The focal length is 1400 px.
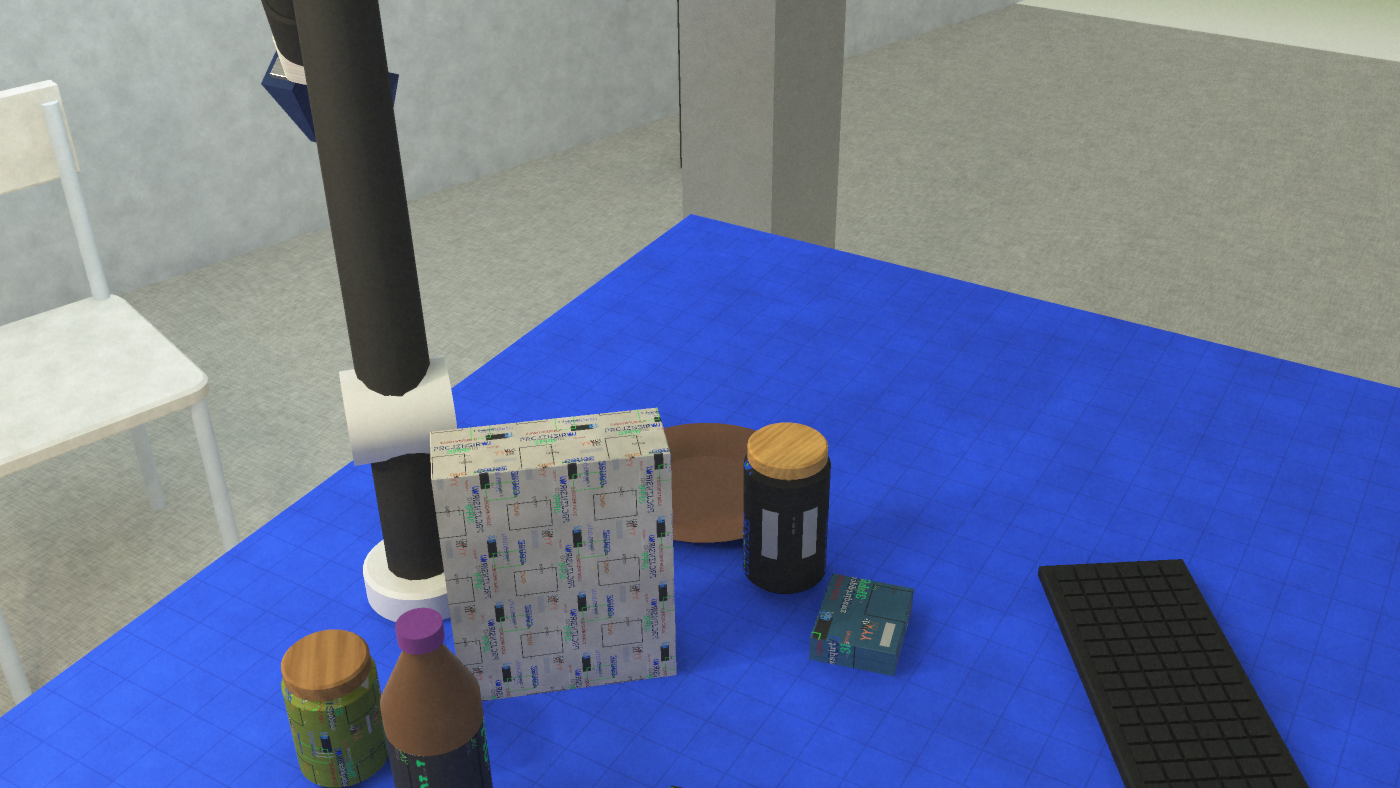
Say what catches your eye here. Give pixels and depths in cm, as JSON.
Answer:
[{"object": "jar", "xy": [786, 507], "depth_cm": 117.7}, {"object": "keyboard", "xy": [1165, 679], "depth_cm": 111.9}]

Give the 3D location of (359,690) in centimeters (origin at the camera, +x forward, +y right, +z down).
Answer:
(101.8, -24.7, 21.5)

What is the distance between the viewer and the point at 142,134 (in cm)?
332.6

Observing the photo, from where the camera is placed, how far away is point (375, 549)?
123.9cm

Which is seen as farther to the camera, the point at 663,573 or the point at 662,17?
the point at 662,17

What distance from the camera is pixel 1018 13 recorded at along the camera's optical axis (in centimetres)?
524.9

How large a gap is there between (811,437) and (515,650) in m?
0.305

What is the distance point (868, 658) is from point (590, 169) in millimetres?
3080

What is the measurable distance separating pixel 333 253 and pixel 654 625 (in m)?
2.725

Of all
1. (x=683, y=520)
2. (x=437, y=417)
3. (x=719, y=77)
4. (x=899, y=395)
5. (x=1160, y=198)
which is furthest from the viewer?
(x=1160, y=198)

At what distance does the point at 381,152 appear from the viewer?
1.035 meters

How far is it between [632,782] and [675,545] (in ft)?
0.935

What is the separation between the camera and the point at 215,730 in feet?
3.628

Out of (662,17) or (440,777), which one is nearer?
(440,777)

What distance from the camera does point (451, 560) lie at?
3.440 ft

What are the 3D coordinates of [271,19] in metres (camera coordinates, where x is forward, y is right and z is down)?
(1.132, -0.346, -0.302)

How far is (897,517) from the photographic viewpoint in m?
1.328

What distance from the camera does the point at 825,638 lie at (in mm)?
1150
